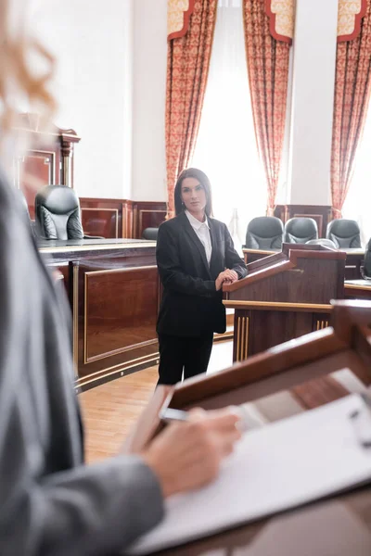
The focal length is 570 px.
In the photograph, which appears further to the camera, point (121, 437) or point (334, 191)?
point (334, 191)

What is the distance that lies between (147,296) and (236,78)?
17.6 feet

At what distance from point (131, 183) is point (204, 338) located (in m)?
6.46

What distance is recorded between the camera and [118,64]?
8.16 meters

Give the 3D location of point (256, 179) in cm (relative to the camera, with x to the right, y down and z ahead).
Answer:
(107, -149, 856)

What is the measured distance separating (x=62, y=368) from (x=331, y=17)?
884 cm

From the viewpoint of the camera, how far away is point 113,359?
412 centimetres

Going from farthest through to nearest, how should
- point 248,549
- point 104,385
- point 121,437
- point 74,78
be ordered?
point 74,78
point 104,385
point 121,437
point 248,549

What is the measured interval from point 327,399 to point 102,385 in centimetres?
357

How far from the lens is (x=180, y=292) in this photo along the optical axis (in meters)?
2.68

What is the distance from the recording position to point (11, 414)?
1.35 ft

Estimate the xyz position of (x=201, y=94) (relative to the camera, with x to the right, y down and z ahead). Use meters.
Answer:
(0.24, -2.74, 8.43)

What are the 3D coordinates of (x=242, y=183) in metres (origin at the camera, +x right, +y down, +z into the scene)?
(0.87, -1.43, 8.60)

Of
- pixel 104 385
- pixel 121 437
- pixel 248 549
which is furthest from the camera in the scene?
pixel 104 385

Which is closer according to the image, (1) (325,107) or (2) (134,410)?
(2) (134,410)

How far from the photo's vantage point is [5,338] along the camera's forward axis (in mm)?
406

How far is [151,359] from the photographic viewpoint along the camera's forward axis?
4.53 metres

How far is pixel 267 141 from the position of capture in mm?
8398

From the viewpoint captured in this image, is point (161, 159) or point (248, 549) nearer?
point (248, 549)

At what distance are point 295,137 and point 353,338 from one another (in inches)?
319

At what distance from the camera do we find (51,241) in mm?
4359

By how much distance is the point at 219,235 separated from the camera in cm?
284

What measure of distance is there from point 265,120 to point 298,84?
26.8 inches
